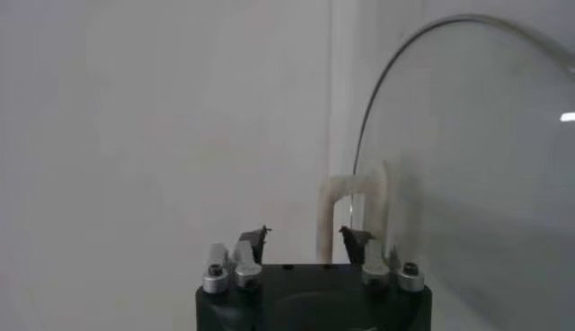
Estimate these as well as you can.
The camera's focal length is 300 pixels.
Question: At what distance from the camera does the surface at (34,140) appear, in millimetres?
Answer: It's roughly 453 millimetres from the lens.

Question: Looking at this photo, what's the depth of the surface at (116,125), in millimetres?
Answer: Approximately 468 millimetres.

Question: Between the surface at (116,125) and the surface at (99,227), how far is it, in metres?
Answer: About 0.167 metres.

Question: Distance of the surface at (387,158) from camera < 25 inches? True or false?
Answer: True

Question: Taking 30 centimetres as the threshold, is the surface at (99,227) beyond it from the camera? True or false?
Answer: True

